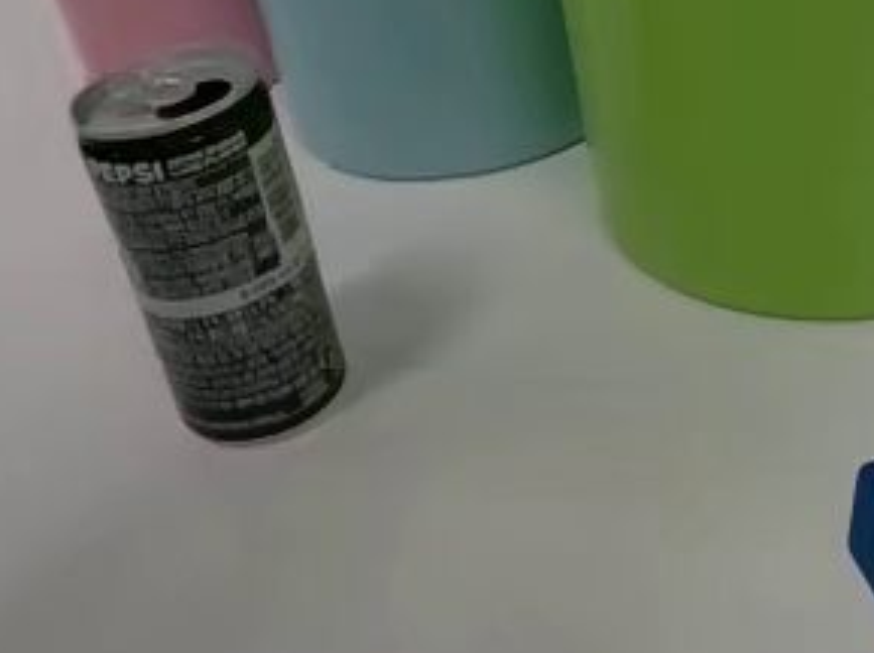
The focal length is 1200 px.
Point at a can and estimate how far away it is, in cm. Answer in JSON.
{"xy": [198, 182], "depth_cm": 30.0}
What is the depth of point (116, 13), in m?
0.545
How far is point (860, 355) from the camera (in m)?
0.320
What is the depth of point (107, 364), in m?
0.391
